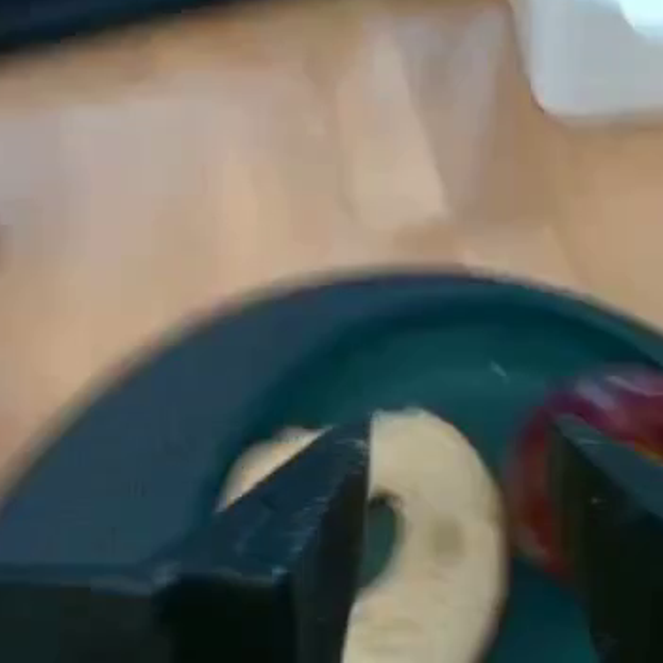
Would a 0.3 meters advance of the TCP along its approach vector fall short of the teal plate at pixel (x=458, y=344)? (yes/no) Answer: No.
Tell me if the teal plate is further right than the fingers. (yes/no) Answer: Yes.
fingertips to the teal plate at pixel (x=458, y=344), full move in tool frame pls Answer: Right: 0.014 meters; down: 0.037 meters; forward: 0.138 meters.
